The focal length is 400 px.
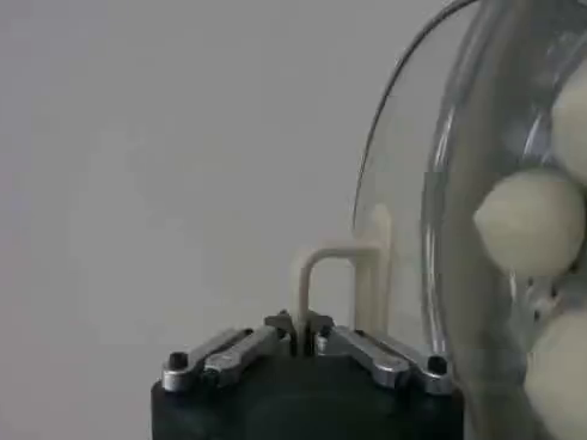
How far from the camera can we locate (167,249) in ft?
1.701

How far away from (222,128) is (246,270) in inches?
7.46

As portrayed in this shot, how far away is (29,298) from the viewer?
524 millimetres

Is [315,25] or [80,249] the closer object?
[315,25]

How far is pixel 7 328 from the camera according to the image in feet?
1.750

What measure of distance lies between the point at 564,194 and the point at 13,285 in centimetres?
62.2

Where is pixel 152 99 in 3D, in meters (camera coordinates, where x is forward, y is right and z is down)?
(0.473, -0.173, -0.147)

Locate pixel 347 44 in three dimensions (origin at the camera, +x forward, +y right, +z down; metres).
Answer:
(0.471, 0.063, -0.208)

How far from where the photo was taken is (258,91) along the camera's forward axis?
47.8 centimetres

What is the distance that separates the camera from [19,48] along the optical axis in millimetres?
449

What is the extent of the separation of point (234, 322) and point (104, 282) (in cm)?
18.6

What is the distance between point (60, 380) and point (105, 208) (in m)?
0.272

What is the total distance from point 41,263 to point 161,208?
0.184 metres

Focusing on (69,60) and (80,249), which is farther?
(80,249)

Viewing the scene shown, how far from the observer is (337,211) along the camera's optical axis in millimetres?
517

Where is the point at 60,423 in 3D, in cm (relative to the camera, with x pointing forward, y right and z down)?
(57.3, -35.1, 30.6)

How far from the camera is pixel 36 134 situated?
18.63 inches

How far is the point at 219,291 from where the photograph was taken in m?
0.538

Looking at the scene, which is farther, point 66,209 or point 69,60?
point 66,209

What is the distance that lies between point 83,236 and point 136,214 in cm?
7.9

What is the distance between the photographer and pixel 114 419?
57.7 cm
